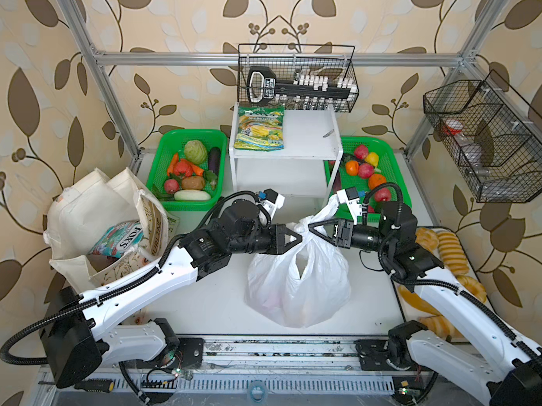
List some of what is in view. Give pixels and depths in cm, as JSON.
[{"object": "small orange persimmon", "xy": [352, 166], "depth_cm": 110.4}, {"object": "pink red peach", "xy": [366, 170], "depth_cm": 108.8}, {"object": "red tomato", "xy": [183, 166], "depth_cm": 108.5}, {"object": "white radish", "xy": [182, 195], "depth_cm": 103.4}, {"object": "yellow green snack bag", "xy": [260, 129], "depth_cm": 78.4}, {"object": "dark purple eggplant", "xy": [214, 164], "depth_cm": 112.3}]
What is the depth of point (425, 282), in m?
0.534
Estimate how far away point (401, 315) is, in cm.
80.1
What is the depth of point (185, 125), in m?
1.140
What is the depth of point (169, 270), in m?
0.491
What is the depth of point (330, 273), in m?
0.707
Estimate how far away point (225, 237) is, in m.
0.555
